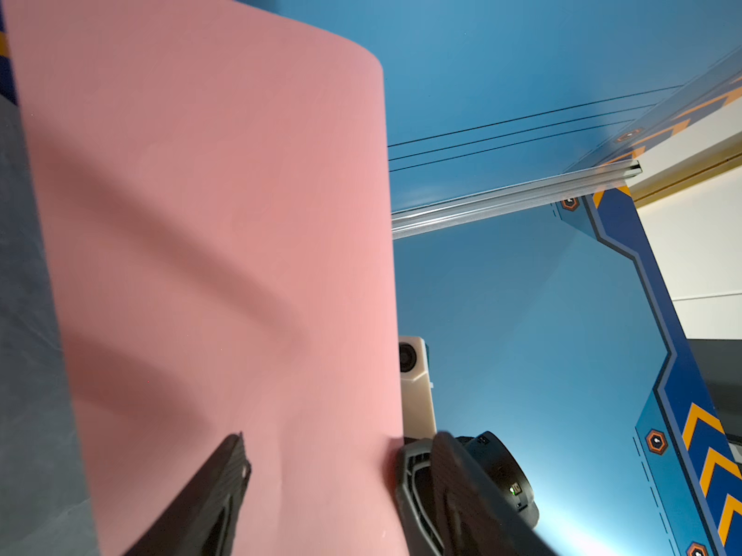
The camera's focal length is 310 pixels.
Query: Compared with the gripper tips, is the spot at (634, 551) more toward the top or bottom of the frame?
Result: bottom
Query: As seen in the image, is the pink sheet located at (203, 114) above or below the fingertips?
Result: above
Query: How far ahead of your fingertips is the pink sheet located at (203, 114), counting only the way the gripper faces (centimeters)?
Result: 7.4 cm
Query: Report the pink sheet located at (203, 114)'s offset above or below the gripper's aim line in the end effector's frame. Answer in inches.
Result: up by 3.3 in
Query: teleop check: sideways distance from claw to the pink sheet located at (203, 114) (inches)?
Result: left by 2.1 in
